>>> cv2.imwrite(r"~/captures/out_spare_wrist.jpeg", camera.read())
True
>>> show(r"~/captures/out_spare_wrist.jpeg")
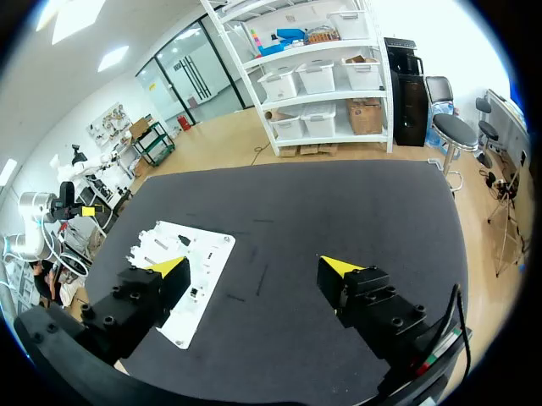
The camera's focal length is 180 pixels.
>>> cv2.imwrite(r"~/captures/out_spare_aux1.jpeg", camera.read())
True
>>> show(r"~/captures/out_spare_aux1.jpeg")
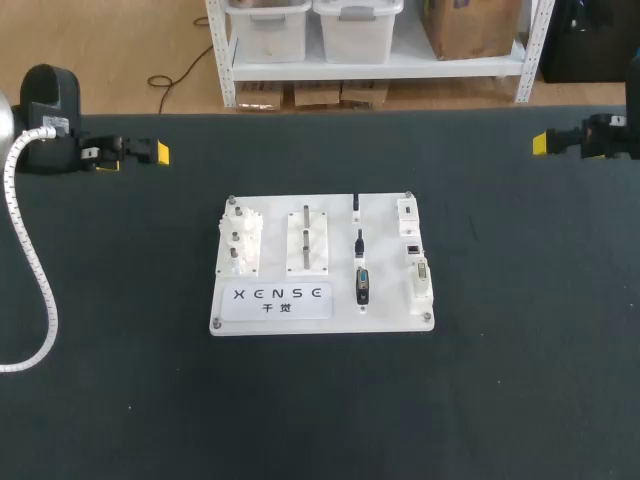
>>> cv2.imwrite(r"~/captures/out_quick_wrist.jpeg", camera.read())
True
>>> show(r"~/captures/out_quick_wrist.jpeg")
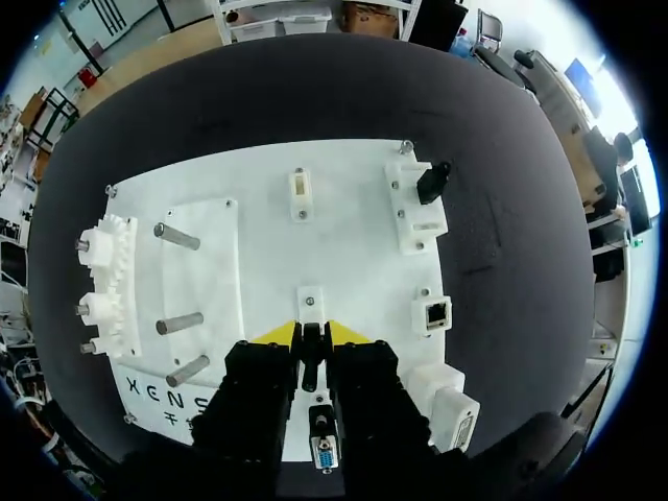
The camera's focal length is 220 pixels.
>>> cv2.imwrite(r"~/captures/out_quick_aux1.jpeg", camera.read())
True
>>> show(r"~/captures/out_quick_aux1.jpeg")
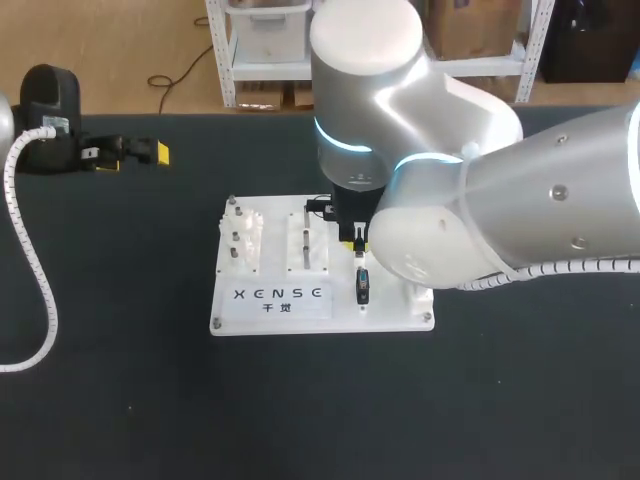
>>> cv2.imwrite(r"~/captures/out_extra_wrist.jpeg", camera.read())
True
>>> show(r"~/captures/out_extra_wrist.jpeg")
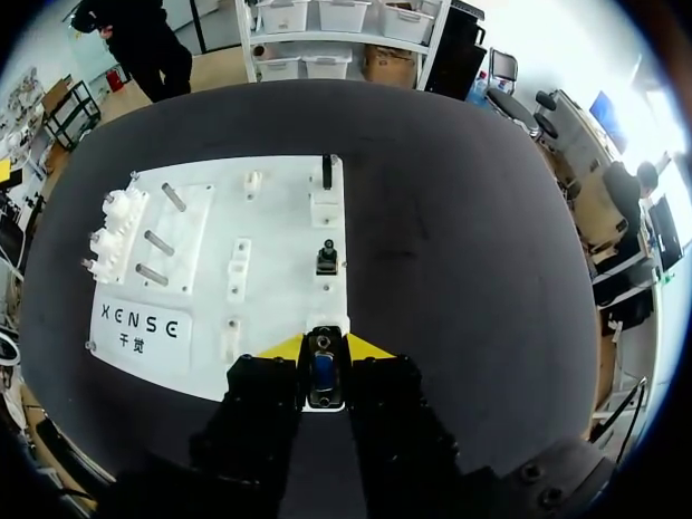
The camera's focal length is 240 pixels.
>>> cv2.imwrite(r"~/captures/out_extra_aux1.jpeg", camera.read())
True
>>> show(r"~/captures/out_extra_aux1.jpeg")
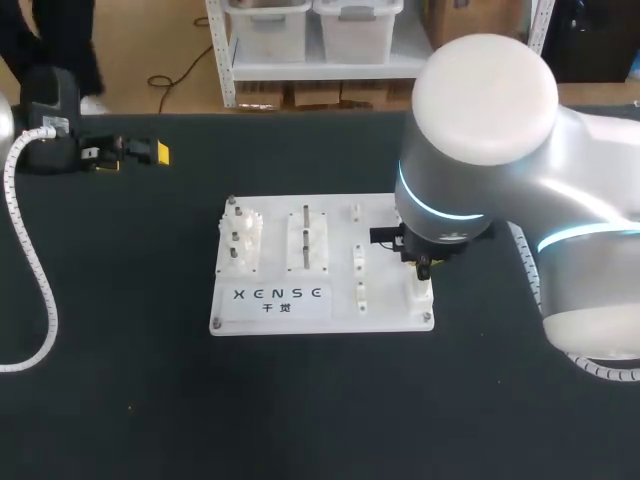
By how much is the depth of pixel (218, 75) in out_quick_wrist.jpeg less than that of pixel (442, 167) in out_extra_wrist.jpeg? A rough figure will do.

9 centimeters

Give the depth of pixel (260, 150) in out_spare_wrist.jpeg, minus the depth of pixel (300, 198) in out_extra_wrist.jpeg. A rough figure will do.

166 centimeters

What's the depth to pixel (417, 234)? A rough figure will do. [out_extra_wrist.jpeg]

23 centimeters

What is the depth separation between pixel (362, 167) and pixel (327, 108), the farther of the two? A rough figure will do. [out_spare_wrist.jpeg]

93 centimeters

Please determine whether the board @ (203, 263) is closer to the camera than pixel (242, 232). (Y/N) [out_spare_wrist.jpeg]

Y

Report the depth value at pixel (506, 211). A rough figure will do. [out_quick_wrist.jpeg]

16 centimeters

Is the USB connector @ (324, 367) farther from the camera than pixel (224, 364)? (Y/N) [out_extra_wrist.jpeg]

N

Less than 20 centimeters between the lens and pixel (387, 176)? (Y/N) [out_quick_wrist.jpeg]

Y

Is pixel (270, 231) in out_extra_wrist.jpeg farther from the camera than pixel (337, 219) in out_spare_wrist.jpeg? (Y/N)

N

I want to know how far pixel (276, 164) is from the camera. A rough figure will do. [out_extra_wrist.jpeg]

24 centimeters

